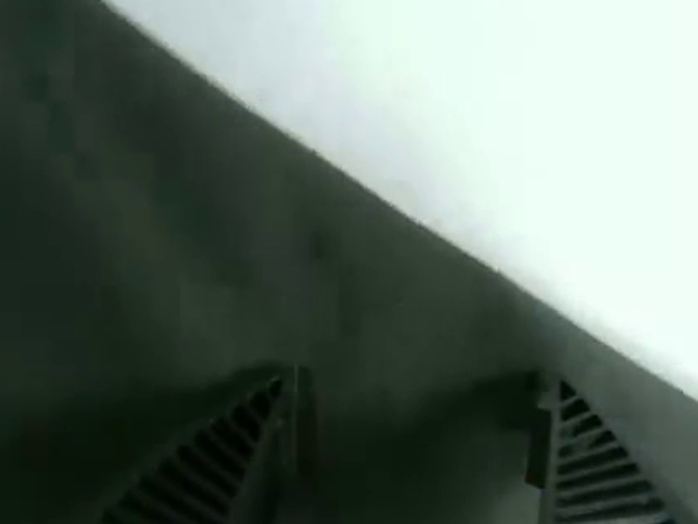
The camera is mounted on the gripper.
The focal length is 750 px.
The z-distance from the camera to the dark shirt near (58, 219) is 14.5 centimetres.
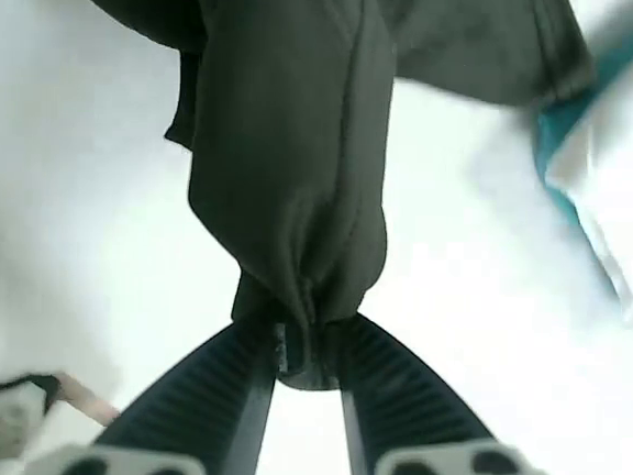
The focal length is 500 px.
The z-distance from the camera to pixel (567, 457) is 32.2 centimetres.
